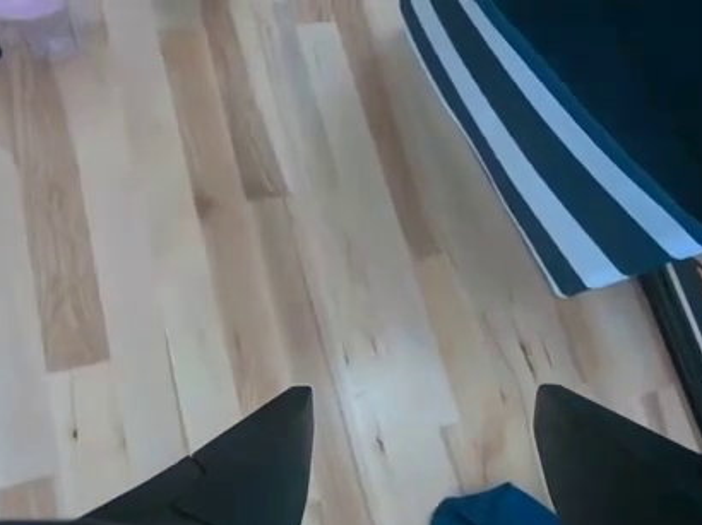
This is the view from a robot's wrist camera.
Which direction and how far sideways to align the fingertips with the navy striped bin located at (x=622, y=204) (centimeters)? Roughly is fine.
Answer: It comes to 13 cm to the right.
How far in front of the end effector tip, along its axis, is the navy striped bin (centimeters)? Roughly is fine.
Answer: Close to 22 cm.
